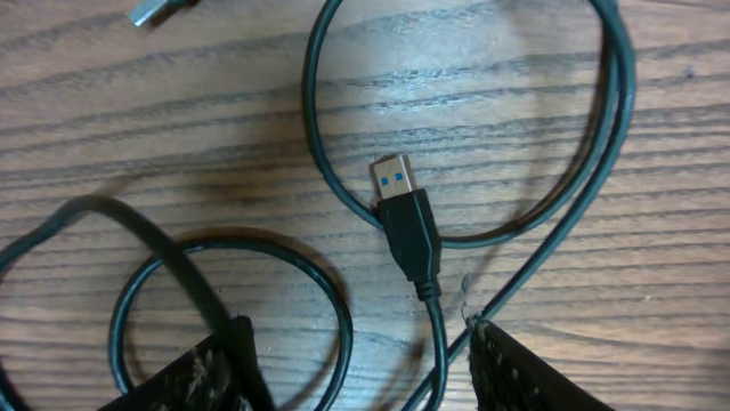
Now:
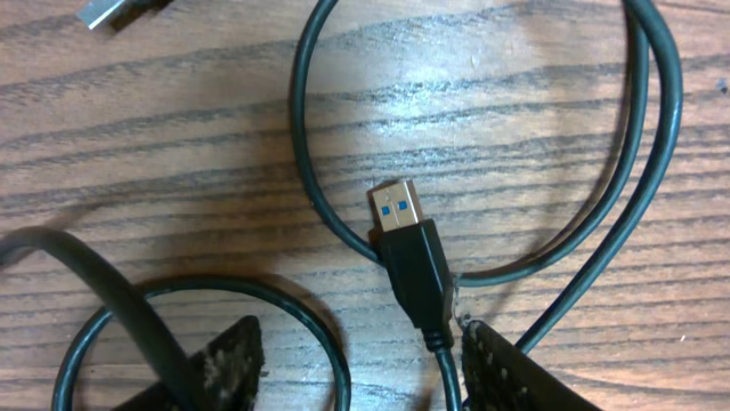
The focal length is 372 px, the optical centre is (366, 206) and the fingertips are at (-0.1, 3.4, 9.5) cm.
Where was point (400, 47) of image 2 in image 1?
[399, 38]
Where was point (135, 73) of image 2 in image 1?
[170, 62]
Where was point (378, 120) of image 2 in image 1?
[379, 103]
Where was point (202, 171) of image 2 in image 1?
[228, 147]
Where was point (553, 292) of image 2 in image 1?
[528, 256]
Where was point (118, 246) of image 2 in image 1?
[157, 210]
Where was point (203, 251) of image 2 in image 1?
[229, 216]
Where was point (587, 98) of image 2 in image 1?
[565, 84]
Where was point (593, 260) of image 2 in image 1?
[557, 229]
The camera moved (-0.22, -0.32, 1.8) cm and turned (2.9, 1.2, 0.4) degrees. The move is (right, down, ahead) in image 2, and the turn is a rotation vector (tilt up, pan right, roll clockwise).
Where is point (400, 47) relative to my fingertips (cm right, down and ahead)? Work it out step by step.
Same point in image 1: (399, 38)
Lens distortion: small
With the camera's turn undone = (399, 38) rotated by (-2.9, -1.2, -0.4) degrees = (389, 60)
Disparity in y = 60 − 47 = 13 px
Pixels from centre = 60 − 206 = -146 px
Depth = (focal length × move down − pixels from centre × move ahead) ÷ disparity = (372 × (-0.32) − (-146) × 1.8) ÷ 13 = (-119.04 − (-262.8)) ÷ 13 = 143.76 ÷ 13 = 11.1 cm
Right of the camera = (x − centre x) × depth ÷ focal length = (400 − 366) × 11.1 ÷ 372 = 1.0 cm
Down from the camera = (y − centre y) × depth ÷ focal length = (47 − 206) × 11.1 ÷ 372 = -4.7 cm
Offset = (right, down, depth) − fingertips = (1.0, -4.7, 11.1) − (-0.1, 3.4, 9.5) = (1.1, -8.1, 1.6) cm
Between the fingers? no
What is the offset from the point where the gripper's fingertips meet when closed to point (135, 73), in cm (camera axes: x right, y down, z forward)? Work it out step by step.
Same point in image 1: (170, 62)
Lens distortion: small
With the camera's turn undone = (170, 62) rotated by (-2.9, -1.2, -0.4) degrees = (163, 83)
Disparity in x = 163 − 135 = 28 px
Pixels from centre = 163 − 366 = -203 px
Depth = (focal length × move right − pixels from centre × move ahead) ÷ disparity = (372 × (-0.22) − (-203) × 1.8) ÷ 28 = (-81.84 − (-365.4)) ÷ 28 = 283.56 ÷ 28 = 10.1 cm
Right of the camera ≈ -6.4 cm
Down from the camera ≈ -3.7 cm
Offset = (right, down, depth) − fingertips = (-6.4, -3.7, 10.1) − (-0.1, 3.4, 9.5) = (-6.3, -7.1, 0.6) cm
Between the fingers? no
